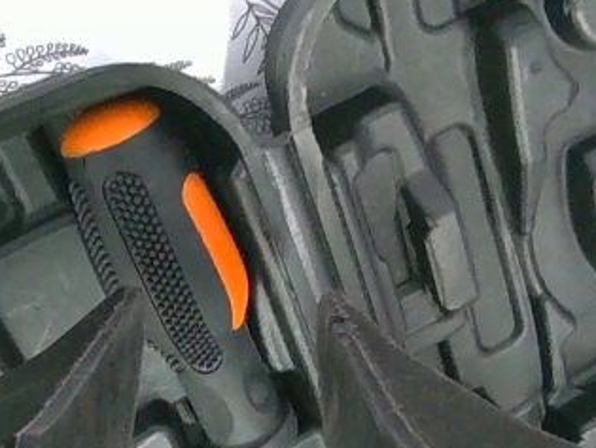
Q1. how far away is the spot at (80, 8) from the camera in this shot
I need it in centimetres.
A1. Around 16.2 centimetres

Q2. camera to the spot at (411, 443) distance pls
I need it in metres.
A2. Around 0.079 metres

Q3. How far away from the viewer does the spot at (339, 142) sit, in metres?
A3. Around 0.178 metres

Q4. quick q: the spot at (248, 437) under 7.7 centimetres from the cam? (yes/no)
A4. No

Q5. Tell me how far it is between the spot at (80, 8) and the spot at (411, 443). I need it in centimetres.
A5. Around 12.6 centimetres

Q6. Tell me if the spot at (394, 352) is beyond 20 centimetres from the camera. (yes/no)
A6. No

